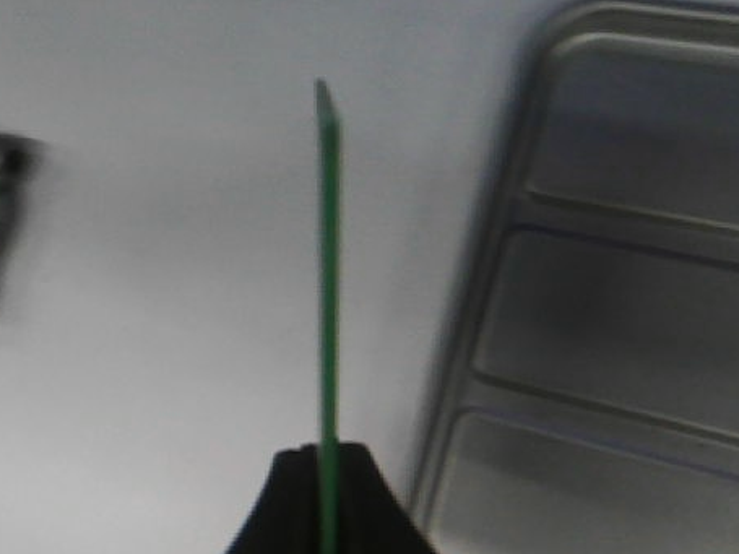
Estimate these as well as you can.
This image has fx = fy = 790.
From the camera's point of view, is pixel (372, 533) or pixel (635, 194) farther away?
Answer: It would be pixel (635, 194).
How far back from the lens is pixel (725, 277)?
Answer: 17.8 centimetres, roughly.
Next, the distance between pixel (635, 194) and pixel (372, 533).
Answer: It comes to 12.3 centimetres.
